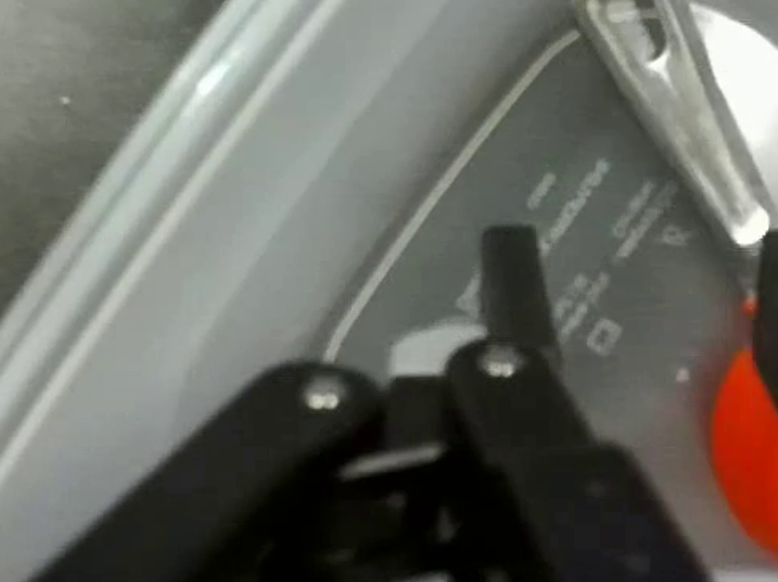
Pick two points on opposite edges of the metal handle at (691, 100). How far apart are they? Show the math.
Actual span ≈ 1.5 cm
Edges: (644, 129), (718, 84)
Apparent span = √((718 − 644)² + (129 − 84)²) = 87 px
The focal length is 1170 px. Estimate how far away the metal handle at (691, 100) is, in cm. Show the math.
Distance from the camera = focal length × actual span / apparent span = 1170 × 1.5 / 87 = 20.2 cm
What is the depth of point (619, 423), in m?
0.21
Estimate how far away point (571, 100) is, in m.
0.21
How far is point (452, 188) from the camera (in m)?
0.21
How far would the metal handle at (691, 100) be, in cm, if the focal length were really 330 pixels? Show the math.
Distance from the camera = focal length × actual span / apparent span = 330 × 1.5 / 87 = 5.7 cm
